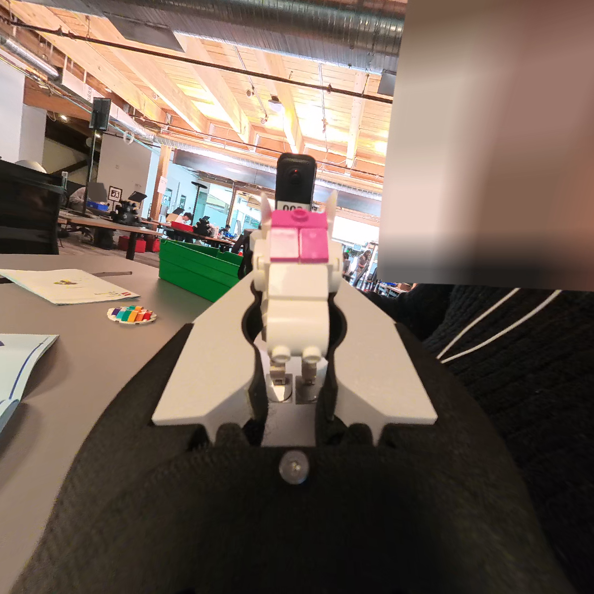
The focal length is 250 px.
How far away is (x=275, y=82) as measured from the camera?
3500 millimetres

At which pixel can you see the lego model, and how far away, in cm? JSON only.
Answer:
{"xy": [297, 282], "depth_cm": 8.3}

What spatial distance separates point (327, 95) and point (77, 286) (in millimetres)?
4791

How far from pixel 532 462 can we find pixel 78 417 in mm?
301

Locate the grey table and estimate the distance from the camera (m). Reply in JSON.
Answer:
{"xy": [96, 337], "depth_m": 0.303}

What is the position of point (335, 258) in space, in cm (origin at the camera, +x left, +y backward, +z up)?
(-1.4, -9.1, 1.4)

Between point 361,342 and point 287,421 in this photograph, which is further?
point 287,421

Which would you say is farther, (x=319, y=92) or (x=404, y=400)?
(x=319, y=92)

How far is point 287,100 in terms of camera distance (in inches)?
159.25

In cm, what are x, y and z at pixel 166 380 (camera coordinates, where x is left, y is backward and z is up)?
(3.7, -7.2, -2.4)

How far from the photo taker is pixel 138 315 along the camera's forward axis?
14.75 inches

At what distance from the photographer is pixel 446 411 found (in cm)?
6.4

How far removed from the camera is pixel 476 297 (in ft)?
0.87

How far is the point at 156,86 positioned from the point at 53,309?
6.03m

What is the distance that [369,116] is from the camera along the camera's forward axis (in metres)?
4.20

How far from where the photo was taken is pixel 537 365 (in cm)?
16.7

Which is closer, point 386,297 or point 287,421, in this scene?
point 287,421

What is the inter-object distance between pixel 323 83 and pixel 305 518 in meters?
4.87

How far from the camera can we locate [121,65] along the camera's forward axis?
180.20 inches

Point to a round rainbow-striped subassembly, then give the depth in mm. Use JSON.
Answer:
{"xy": [131, 313], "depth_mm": 369}
